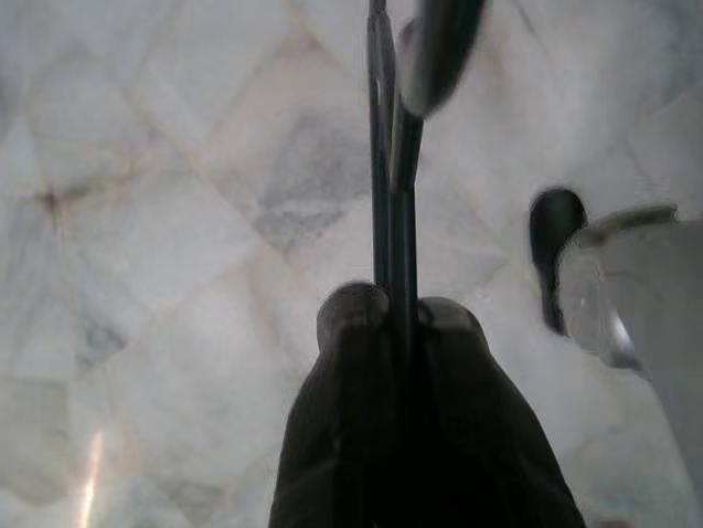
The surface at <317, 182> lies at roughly 0.633 metres from the camera.
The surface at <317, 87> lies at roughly 0.609 metres from the camera.
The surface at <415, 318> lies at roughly 0.082 metres from the camera.
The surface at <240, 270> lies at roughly 0.672 metres from the camera.
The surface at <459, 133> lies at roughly 0.589 metres from the camera.
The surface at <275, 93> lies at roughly 0.619 metres from the camera.
